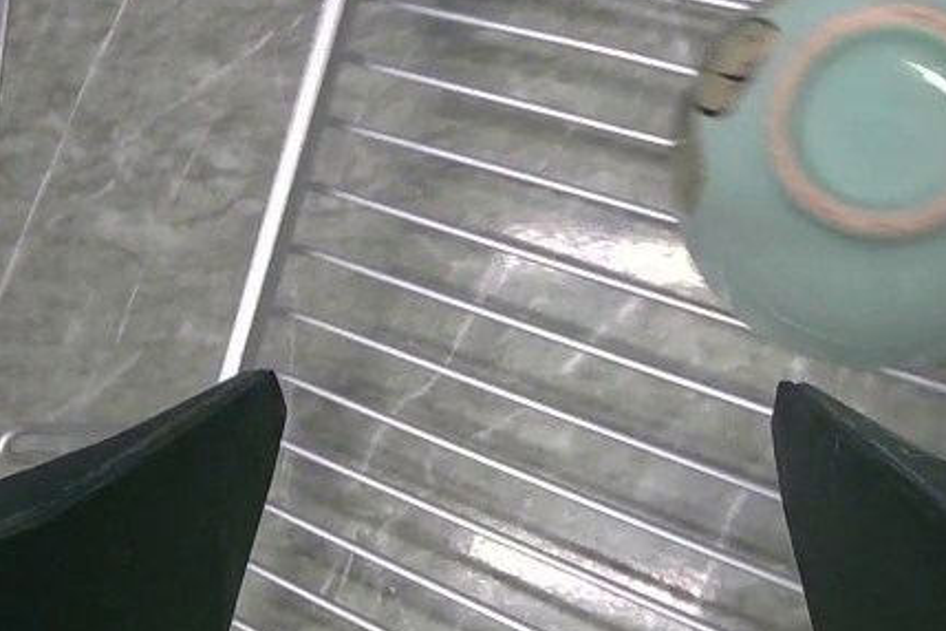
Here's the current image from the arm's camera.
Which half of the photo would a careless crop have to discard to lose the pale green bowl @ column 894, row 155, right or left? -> right
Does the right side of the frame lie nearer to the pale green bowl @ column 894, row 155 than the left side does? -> yes
